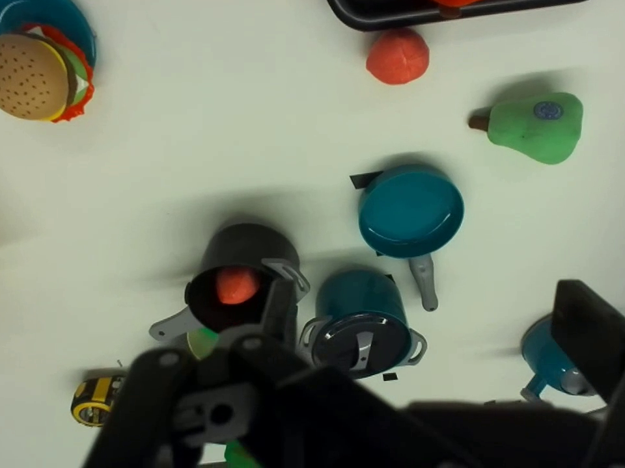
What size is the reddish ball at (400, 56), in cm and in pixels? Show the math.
Actual span ~ 5.0 cm
Edge pixels: (368, 56), (428, 56)
Span in the image = 428 - 368 = 60 px
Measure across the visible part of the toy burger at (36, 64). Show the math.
Actual span ~ 8.1 cm
Edge pixels: (32, 119), (39, 25)
Span in the image = sqrt((39 - 32)**2 + (119 - 25)**2) = 94 px
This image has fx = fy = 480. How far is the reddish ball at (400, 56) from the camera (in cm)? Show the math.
Distance = focal length * actual span / span in the image = 480 * 5.0 / 60 = 40.0 cm
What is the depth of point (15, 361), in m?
0.660
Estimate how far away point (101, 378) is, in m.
0.664
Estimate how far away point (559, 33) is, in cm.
43.1
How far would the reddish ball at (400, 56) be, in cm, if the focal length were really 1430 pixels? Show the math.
Distance = focal length * actual span / span in the image = 1430 * 5.0 / 60 = 119.2 cm
